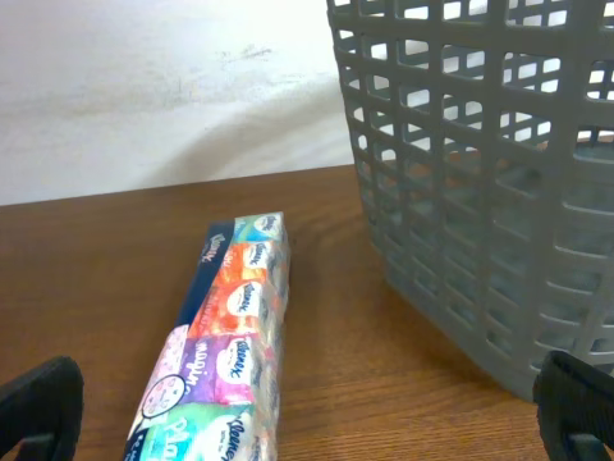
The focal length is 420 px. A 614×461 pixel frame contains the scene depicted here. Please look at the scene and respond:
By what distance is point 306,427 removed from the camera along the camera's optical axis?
270mm

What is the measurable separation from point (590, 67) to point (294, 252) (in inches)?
13.25

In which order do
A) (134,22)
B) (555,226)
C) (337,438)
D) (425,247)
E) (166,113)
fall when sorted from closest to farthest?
(555,226)
(337,438)
(425,247)
(134,22)
(166,113)

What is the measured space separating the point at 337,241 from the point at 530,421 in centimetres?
25.1

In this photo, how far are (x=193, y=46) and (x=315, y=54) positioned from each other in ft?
0.51

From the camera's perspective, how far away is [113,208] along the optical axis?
585mm

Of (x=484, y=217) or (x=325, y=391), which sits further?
(x=325, y=391)

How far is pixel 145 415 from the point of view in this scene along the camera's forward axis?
227mm

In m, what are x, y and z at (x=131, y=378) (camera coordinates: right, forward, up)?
(-0.135, 0.324, -0.114)

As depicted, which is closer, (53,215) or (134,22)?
(134,22)

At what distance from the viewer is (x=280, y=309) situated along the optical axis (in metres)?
0.34

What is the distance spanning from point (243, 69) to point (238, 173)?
0.485ft

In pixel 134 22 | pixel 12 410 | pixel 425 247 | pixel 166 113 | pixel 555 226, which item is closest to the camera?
pixel 12 410

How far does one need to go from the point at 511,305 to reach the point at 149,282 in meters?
0.34

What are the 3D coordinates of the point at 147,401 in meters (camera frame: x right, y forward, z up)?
(-0.089, 0.235, -0.095)

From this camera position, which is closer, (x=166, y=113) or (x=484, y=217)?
(x=484, y=217)

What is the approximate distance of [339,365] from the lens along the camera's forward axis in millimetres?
309

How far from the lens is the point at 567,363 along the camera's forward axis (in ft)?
0.27

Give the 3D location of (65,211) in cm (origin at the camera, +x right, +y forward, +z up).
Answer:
(-33.6, 59.5, 2.6)

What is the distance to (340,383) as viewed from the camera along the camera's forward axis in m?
0.30

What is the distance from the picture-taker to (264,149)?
0.61 m

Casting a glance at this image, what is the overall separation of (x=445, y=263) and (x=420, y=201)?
44mm

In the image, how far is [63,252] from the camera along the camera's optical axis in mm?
498
